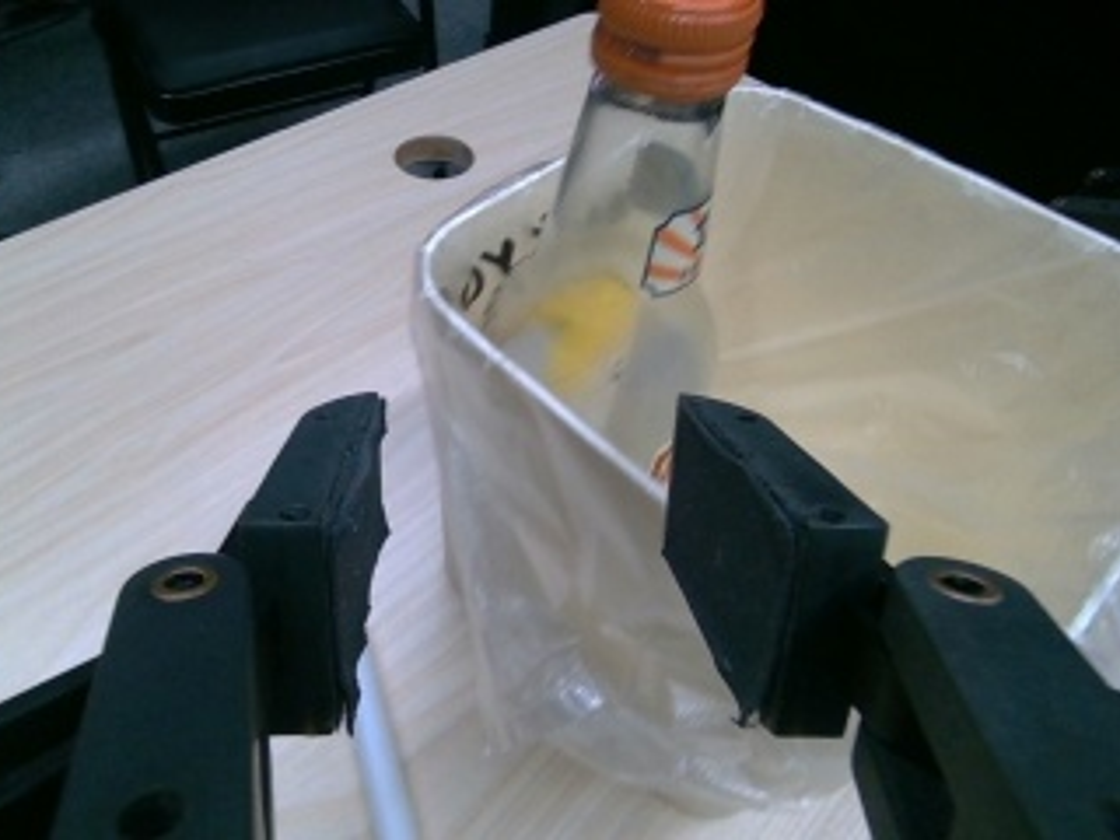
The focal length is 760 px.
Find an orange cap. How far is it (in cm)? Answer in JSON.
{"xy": [677, 40], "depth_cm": 13.4}
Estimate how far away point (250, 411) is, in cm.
34.1
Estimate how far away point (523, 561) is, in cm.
18.4
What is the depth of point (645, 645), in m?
0.16
